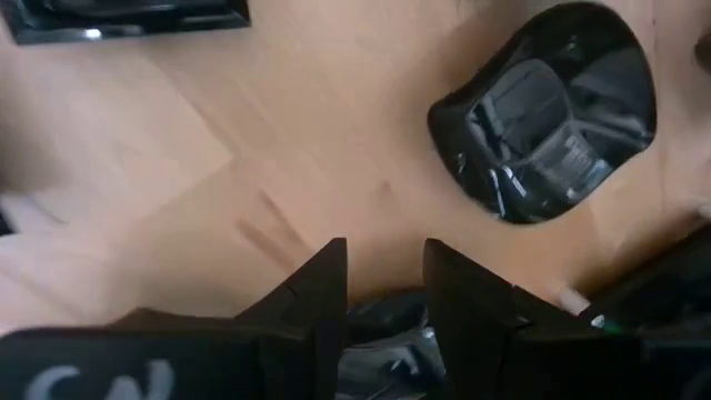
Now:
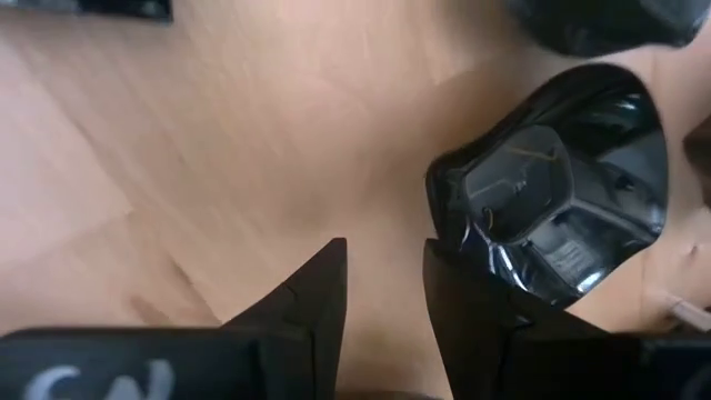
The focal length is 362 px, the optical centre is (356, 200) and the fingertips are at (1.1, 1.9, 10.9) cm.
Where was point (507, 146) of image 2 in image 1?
[502, 81]
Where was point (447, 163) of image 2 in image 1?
[443, 106]
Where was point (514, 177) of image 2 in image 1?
[513, 106]
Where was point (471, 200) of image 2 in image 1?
[473, 132]
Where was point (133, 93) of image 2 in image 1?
[227, 77]
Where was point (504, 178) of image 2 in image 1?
[504, 108]
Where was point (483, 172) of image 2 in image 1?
[482, 107]
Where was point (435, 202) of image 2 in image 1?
[437, 138]
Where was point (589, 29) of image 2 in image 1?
out of view
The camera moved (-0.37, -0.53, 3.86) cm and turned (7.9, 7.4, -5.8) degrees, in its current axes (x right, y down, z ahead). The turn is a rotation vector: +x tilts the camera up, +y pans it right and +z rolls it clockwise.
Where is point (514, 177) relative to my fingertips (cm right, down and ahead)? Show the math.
Same point in image 1: (513, 106)
Lens distortion: small
Without the rotation = (513, 106) rotated by (-7.9, -7.4, 5.8) degrees = (463, 174)
Disparity in x = 463 - 514 = -51 px
Pixels from centre = 463 - 356 = 107 px
Depth = (focal length × move right - pixels from centre × move ahead) / disparity = (362 × (-0.37) - 107 × 3.86) / (-51) = (-133.94 - 413.02) / (-51) = -546.96 / (-51) = 10.7 cm
Right of the camera = (x - centre x) × depth / focal length = (514 - 356) × 10.7 / 362 = 4.7 cm
Down from the camera = (y - centre y) × depth / focal length = (177 - 200) × 10.7 / 362 = -0.7 cm
From the fingertips = (right, down, depth) - fingertips = (4.7, -0.7, 10.7) - (1.1, 1.9, 10.9) = (3.6, -2.6, -0.2) cm
Between the fingers? no
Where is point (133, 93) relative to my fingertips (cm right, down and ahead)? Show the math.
Same point in image 1: (227, 77)
Lens distortion: small
Without the rotation = (227, 77) rotated by (-7.9, -7.4, 5.8) degrees = (189, 111)
Disparity in x = 189 - 133 = 56 px
Pixels from centre = 189 - 356 = -167 px
Depth = (focal length × move right - pixels from centre × move ahead) / disparity = (362 × (-0.37) - (-167) × 3.86) / 56 = (-133.94 - (-644.62)) / 56 = 510.68 / 56 = 9.1 cm
Right of the camera = (x - centre x) × depth / focal length = (133 - 356) × 9.1 / 362 = -5.6 cm
Down from the camera = (y - centre y) × depth / focal length = (93 - 200) × 9.1 / 362 = -2.7 cm
From the fingertips = (right, down, depth) - fingertips = (-5.6, -2.7, 9.1) - (1.1, 1.9, 10.9) = (-6.7, -4.6, -1.8) cm
Between the fingers? no
